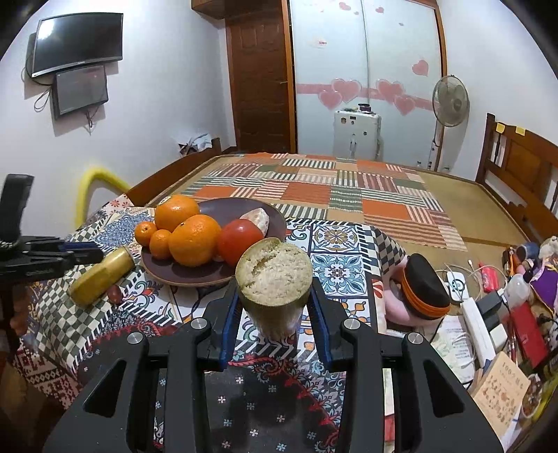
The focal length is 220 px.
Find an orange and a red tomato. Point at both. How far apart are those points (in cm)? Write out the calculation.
Orange: pixel (192, 244), depth ≈ 20.9 cm
Red tomato: pixel (241, 233), depth ≈ 20.1 cm
Offset across the image ≈ 5.3 cm
Depth offset = 20.9 - 20.1 = 0.8 cm
Straight-line distance = √(offset across the image² + depth offset²) = √(5.3² + 0.8²) = 5.4 cm
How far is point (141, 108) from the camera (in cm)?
125.6
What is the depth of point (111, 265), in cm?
22.1
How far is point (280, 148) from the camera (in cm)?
268.4
